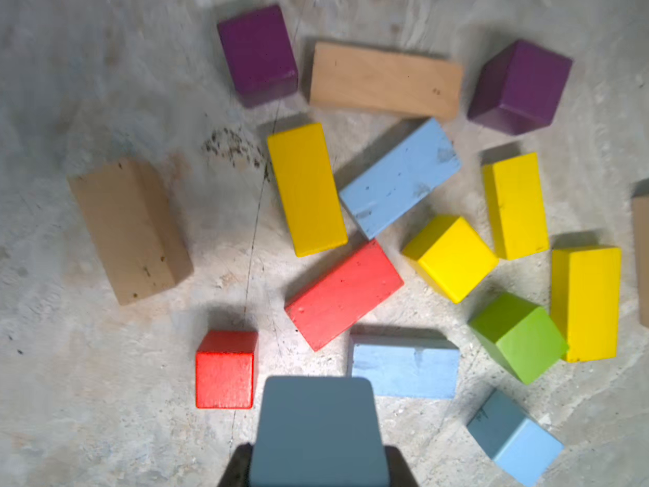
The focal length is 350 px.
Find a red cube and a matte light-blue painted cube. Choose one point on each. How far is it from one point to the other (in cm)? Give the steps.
Red cube: at (226, 351), depth ≈ 17.5 cm
Matte light-blue painted cube: at (420, 163), depth ≈ 17.9 cm
Gap across the image ≈ 13.2 cm
Depth gap = 17.9 − 17.5 = 0.4 cm
Distance = √(gap across the image² + depth gap²) = √(13.2² + 0.4²) = 13.2 cm
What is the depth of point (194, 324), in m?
0.201
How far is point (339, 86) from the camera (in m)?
0.172
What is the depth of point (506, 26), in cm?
18.5
